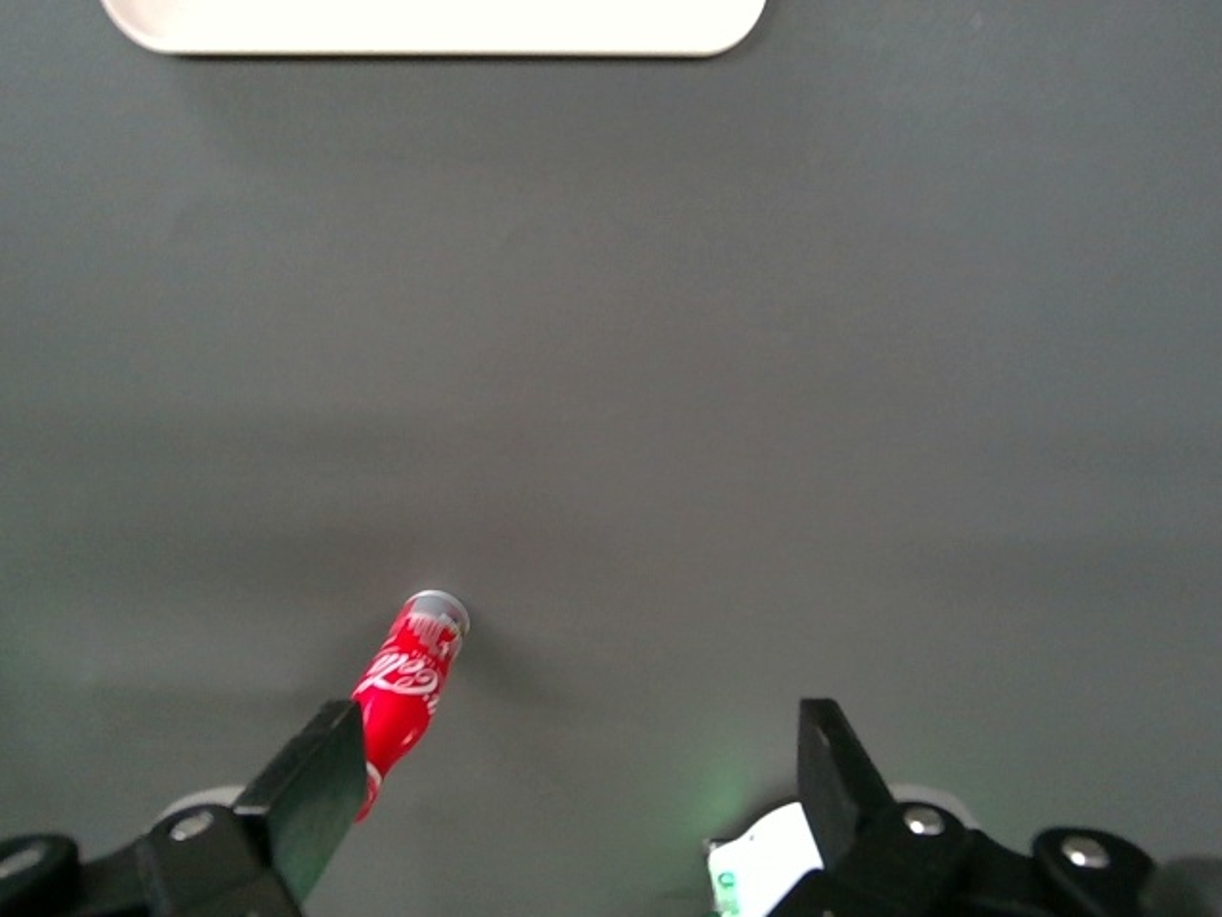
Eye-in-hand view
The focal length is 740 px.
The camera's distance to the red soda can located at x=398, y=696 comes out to 45.9 centimetres.
